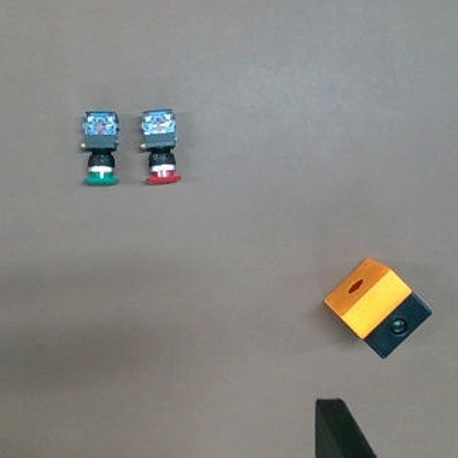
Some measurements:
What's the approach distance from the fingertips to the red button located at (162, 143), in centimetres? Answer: 44.1 centimetres
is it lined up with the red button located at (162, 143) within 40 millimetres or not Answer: no
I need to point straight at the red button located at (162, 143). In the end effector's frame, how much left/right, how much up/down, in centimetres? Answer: left: 1.6 centimetres, up: 8.1 centimetres
